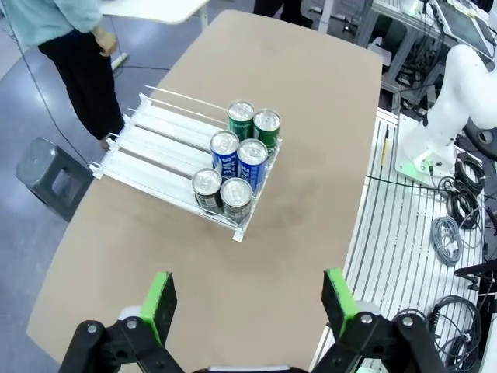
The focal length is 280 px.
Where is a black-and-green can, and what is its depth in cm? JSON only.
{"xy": [241, 110], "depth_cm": 51.0}
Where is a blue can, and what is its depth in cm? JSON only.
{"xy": [225, 143], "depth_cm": 48.2}
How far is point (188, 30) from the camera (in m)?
2.183
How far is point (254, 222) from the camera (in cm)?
57.5
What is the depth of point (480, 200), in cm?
76.9
